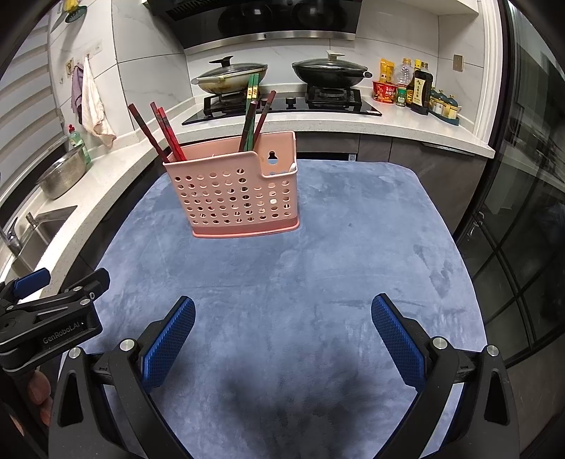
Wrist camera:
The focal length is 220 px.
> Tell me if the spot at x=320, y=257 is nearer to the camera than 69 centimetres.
Yes
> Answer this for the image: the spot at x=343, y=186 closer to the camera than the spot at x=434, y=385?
No
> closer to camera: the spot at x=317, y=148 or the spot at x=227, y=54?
The spot at x=317, y=148
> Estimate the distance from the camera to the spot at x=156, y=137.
About 65.8 centimetres
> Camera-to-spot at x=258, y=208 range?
About 32.1 centimetres
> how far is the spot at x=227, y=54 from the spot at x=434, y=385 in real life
About 136.0 centimetres
